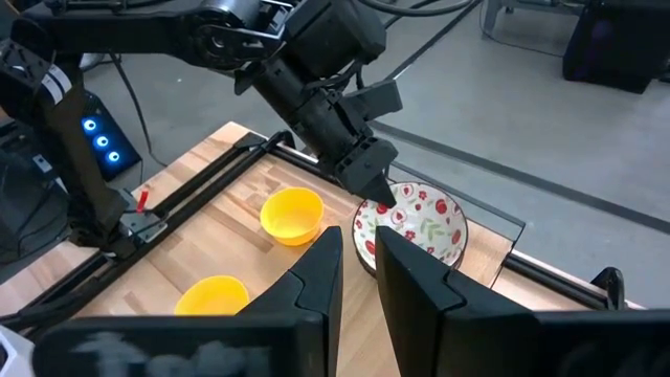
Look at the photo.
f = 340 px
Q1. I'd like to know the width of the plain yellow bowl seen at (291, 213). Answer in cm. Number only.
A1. 11.4

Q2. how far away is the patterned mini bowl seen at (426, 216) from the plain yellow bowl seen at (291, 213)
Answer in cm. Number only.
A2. 33.3

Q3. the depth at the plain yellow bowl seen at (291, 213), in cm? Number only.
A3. 67.7

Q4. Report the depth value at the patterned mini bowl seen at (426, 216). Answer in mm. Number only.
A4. 408

